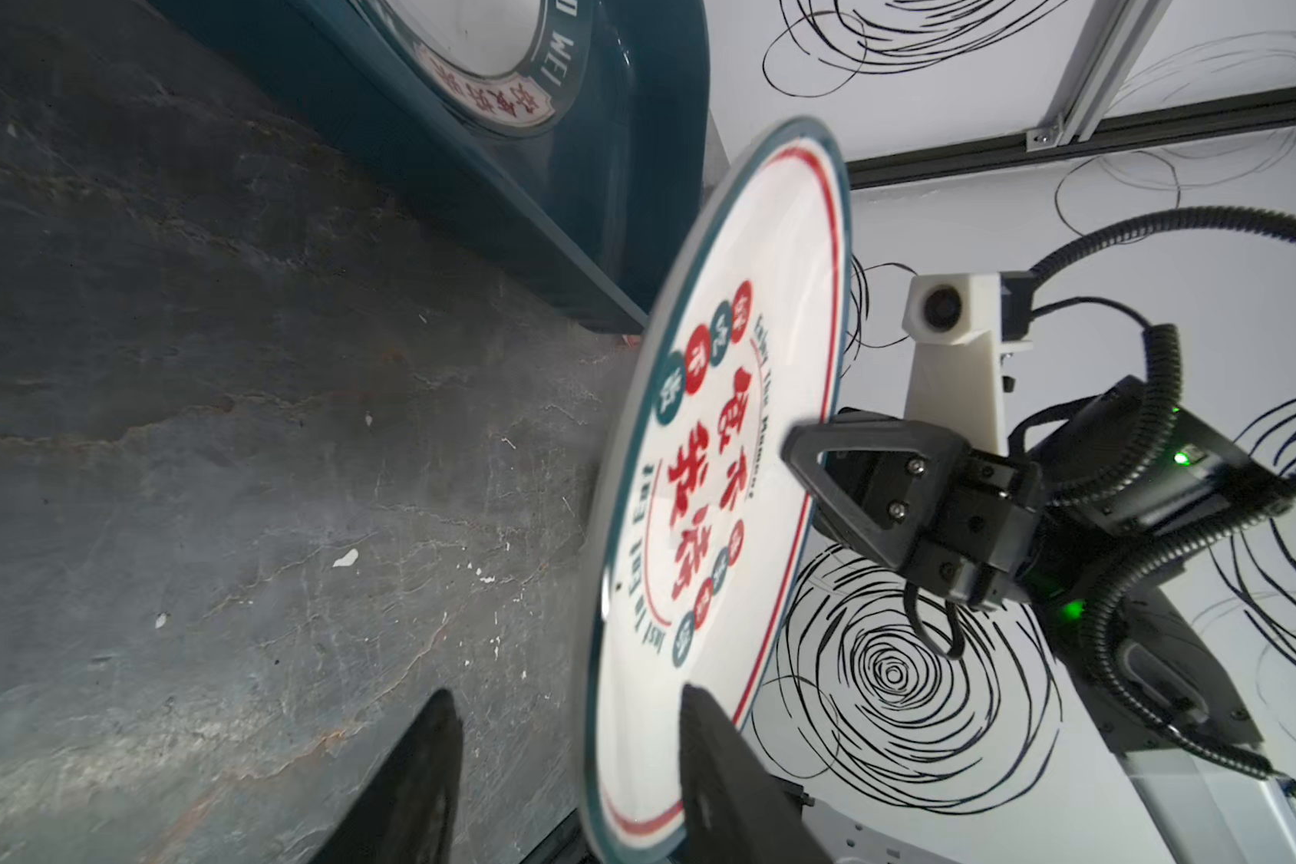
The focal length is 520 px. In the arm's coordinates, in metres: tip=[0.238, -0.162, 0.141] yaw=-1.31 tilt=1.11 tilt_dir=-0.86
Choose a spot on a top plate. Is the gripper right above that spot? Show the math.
Top plate: pixel (698, 521)
Going straight down, the gripper lands at: (178, 580)
Error right in the image ≈ 0.087 m
Error up in the image ≈ 0.014 m
Image right, in the arm's axes = (cos(yaw), sin(yaw)) = (cos(-1.31), sin(-1.31)) = (0.258, -0.966)
Image up, in the arm's axes = (-sin(yaw), cos(yaw)) = (0.966, 0.258)
Move = error right × image right + error up × image up = 0.087 × (0.258, -0.966) + 0.014 × (0.966, 0.258) = (0.036, -0.080) m
Goal = tip + move = (0.238, -0.162) + (0.036, -0.080) = (0.274, -0.242) m
Distance to move = √(0.036² + (-0.080)²) = 0.088 m
Lined up (within 0.02 m)? 0.088 ≥ 0.02, so no
